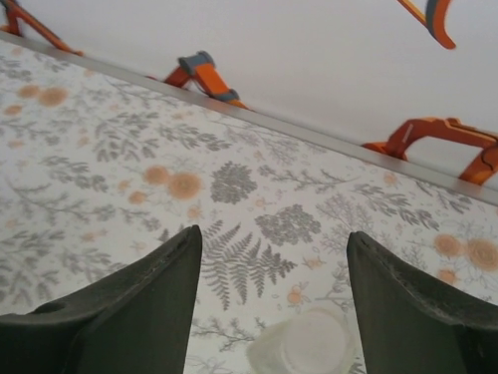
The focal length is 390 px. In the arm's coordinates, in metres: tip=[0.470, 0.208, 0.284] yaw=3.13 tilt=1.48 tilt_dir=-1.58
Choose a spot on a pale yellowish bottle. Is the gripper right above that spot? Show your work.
Pale yellowish bottle: at (302, 369)
Spot straight below the gripper: (275, 372)
Error right in the picture: about 0.026 m
Error up in the picture: about 0.003 m
Picture right, in the arm's axes = (cos(yaw), sin(yaw)) = (cos(3.13), sin(3.13)) = (-1.000, 0.012)
Picture up, in the arm's axes = (-sin(yaw), cos(yaw)) = (-0.012, -1.000)
Move = error right * picture right + error up * picture up = 0.026 * (-1.000, 0.012) + 0.003 * (-0.012, -1.000) = (-0.026, -0.003) m
Target = tip + move = (0.470, 0.208) + (-0.026, -0.003) = (0.444, 0.205) m
Length of the move = sqrt((-0.026)^2 + (-0.003)^2) = 0.026 m
Lined up (within 0.02 m)? 0.026 >= 0.02, so no
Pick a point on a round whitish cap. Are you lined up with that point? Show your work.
Round whitish cap: at (314, 347)
Spot straight below the gripper: (275, 372)
Error right in the picture: about 0.038 m
Error up in the picture: about 0.023 m
Picture right, in the arm's axes = (cos(yaw), sin(yaw)) = (cos(3.13), sin(3.13)) = (-1.000, 0.012)
Picture up, in the arm's axes = (-sin(yaw), cos(yaw)) = (-0.012, -1.000)
Move = error right * picture right + error up * picture up = 0.038 * (-1.000, 0.012) + 0.023 * (-0.012, -1.000) = (-0.038, -0.023) m
Target = tip + move = (0.470, 0.208) + (-0.038, -0.023) = (0.432, 0.185) m
Length of the move = sqrt((-0.038)^2 + (-0.023)^2) = 0.044 m
Lined up (within 0.02 m)? 0.044 >= 0.02, so no
